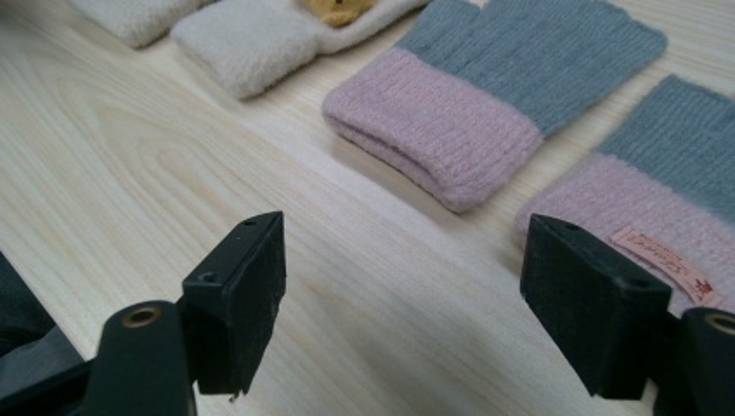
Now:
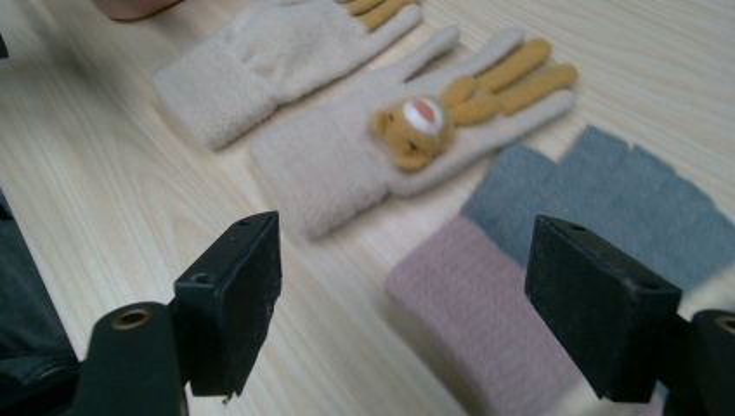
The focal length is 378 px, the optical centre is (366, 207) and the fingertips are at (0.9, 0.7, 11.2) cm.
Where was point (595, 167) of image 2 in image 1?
[517, 4]
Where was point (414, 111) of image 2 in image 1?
out of view
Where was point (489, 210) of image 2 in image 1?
[420, 41]
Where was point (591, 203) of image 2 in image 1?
[517, 27]
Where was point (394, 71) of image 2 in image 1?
out of view
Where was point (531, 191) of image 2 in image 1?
[458, 27]
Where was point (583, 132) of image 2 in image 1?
out of view
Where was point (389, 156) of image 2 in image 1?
[315, 20]
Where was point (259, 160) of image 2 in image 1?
[183, 37]
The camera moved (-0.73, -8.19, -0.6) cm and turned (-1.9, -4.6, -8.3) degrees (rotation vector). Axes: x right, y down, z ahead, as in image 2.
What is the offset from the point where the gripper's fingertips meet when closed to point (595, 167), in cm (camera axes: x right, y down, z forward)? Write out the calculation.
Same point in image 1: (517, 4)
Lens distortion: small
With the camera's turn undone = (517, 4) rotated by (1.9, 4.6, 8.3) degrees = (587, 7)
Parallax in y = 7 − 167 = -160 px
Pixels from centre = 7 − 207 = -200 px
Depth = (focal length × move down − pixels from centre × move ahead) ÷ parallax = (378 × (-8.19) − (-200) × (-0.6)) ÷ (-160) = (-3095.82 − 120) ÷ (-160) = -3215.82 ÷ (-160) = 20.1 cm
Right of the camera = (x − centre x) × depth ÷ focal length = (595 − 366) × 20.1 ÷ 378 = 12.2 cm
Down from the camera = (y − centre y) × depth ÷ focal length = (167 − 207) × 20.1 ÷ 378 = -2.1 cm
Offset = (right, down, depth) − fingertips = (12.2, -2.1, 20.1) − (0.9, 0.7, 11.2) = (11.3, -2.8, 8.9) cm
Between the fingers? no
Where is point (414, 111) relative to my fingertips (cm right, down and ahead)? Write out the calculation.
Same point in image 1: out of view, so can't triangulate
Depth ≈ 19.8 cm
Right of the camera = (x − centre x) × depth ÷ focal length = (414 − 366) × 19.8 ÷ 378 = 2.5 cm
Down from the camera = (y − centre y) × depth ÷ focal length = (111 − 207) × 19.8 ÷ 378 = -5.0 cm
Offset = (right, down, depth) − fingertips = (2.5, -5.0, 19.8) − (0.9, 0.7, 11.2) = (1.6, -5.7, 8.6) cm
Between the fingers? no
